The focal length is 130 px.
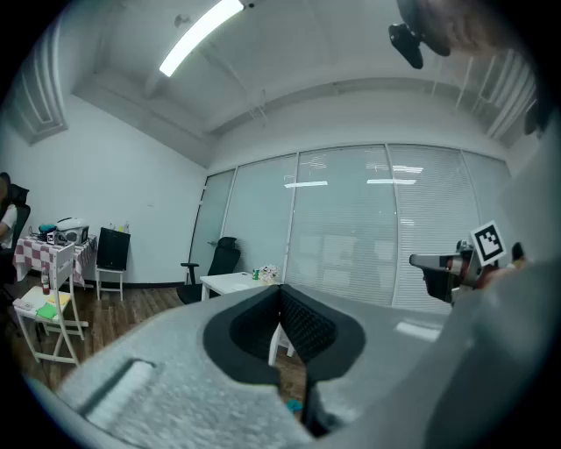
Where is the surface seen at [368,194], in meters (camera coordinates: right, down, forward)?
(0.912, -0.287, 1.197)

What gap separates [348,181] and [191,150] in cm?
297.8

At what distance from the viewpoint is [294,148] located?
170.3 centimetres

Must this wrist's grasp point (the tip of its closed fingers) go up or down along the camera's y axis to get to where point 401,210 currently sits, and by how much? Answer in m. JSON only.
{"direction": "up", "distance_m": 0.162}

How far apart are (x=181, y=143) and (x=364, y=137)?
3.152m

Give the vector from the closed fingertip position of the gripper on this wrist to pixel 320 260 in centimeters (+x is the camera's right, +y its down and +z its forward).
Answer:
(40.4, 33.2, 117.3)

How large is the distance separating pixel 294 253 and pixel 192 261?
6.833 ft

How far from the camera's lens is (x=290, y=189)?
1609mm

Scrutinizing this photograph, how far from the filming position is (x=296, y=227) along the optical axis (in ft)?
4.822

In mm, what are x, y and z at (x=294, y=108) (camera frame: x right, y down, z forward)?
(252, -2013, 1905)

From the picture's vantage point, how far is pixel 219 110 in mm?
2057

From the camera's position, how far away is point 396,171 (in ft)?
3.569

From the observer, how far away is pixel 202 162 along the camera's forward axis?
2.553m

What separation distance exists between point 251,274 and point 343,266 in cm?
101.5

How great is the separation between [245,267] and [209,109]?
10.099 ft

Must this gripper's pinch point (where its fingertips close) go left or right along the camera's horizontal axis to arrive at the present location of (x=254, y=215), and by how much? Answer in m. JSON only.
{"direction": "left", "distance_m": 0.349}

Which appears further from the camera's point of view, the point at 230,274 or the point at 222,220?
the point at 222,220

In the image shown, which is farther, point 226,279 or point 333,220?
point 333,220

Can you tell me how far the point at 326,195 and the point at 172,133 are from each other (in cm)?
299.5

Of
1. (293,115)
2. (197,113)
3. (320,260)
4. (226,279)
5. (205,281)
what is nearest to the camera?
(205,281)

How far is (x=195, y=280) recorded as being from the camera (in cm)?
210.8

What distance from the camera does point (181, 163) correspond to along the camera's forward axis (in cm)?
208.2

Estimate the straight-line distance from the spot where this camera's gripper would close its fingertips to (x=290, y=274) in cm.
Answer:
137.9

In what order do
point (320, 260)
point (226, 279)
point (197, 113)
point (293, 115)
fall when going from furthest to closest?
point (197, 113), point (293, 115), point (320, 260), point (226, 279)

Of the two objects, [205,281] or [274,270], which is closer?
[205,281]

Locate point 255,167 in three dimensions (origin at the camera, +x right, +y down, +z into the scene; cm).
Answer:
(-38.0, -85.1, 197.0)

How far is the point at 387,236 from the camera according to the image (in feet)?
3.417
